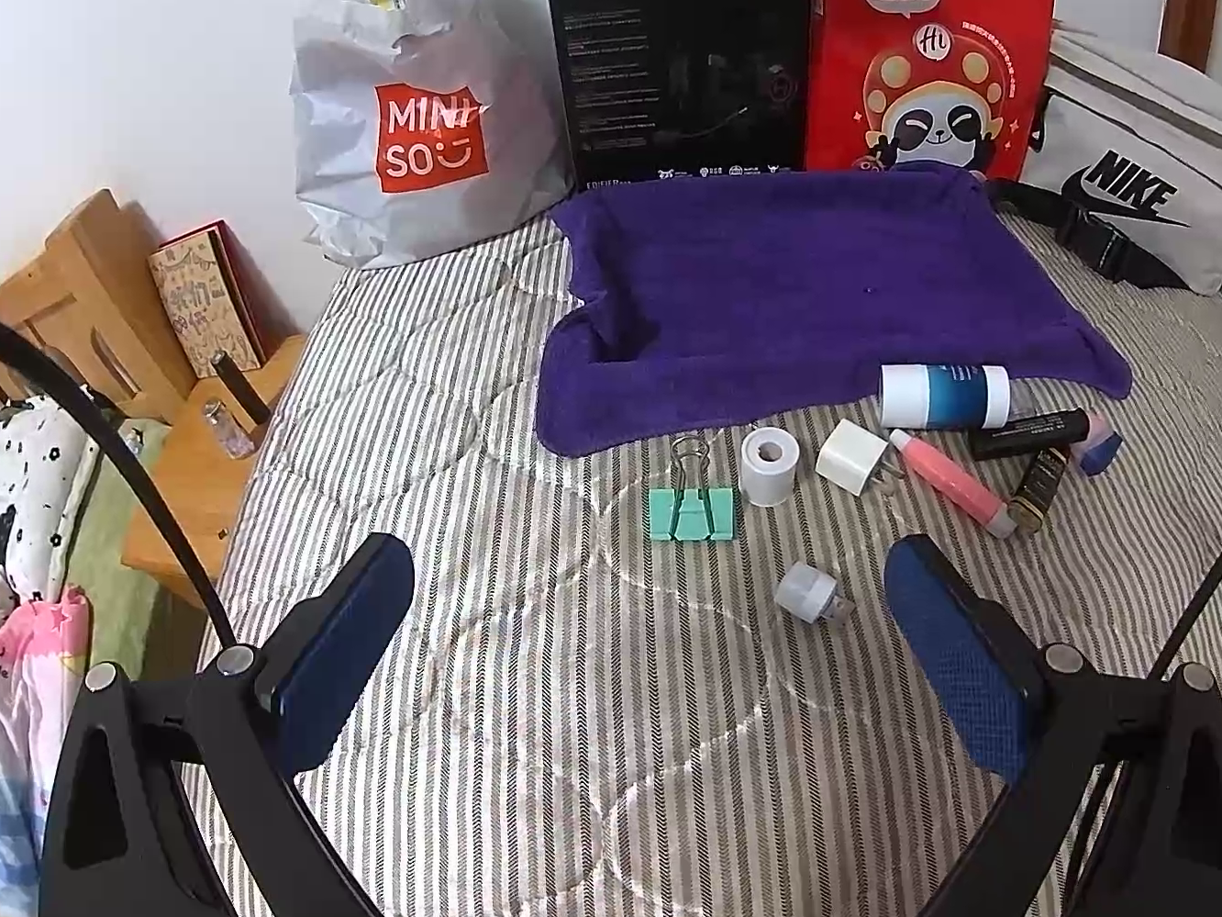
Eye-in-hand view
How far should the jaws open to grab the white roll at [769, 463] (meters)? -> Probably around 0.029 meters.
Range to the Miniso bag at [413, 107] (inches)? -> That's 13.9 inches.
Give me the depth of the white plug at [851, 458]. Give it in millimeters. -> That's 266 millimeters.
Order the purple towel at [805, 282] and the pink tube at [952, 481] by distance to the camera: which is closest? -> I'd say the pink tube.
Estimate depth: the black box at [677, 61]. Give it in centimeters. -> 40.5 centimeters.
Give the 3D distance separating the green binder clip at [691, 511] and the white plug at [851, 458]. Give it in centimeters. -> 8.5 centimeters
